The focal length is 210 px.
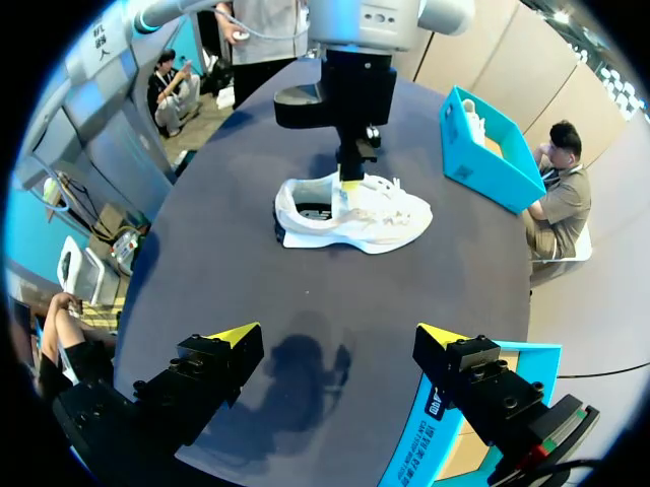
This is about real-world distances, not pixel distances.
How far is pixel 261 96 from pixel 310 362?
2.464 feet

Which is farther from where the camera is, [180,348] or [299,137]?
[299,137]

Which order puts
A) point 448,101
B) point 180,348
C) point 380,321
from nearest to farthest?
1. point 180,348
2. point 380,321
3. point 448,101

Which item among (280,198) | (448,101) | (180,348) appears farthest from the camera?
(448,101)

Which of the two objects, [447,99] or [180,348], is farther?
[447,99]

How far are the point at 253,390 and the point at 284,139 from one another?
545mm

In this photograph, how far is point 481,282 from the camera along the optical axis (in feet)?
1.33

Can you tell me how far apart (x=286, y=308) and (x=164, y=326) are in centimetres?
26.2

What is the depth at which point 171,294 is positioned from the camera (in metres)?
0.32

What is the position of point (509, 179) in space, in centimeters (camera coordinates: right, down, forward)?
(44.1, -18.3, 40.5)

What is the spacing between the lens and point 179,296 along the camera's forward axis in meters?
0.32

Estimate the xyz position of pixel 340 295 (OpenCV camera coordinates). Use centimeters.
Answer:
(0.2, 7.9, 36.2)

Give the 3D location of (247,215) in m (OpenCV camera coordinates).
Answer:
(-0.181, -0.067, 0.390)

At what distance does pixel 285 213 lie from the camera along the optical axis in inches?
11.96

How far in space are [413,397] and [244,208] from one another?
492mm

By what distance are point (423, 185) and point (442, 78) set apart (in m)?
1.82

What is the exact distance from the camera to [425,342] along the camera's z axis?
103mm

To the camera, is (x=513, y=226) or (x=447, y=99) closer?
(x=513, y=226)

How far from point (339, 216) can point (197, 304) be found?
29.9 cm

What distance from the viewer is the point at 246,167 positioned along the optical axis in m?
0.43

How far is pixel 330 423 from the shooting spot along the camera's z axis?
280 millimetres

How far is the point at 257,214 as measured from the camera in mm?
394

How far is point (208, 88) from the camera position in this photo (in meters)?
1.56
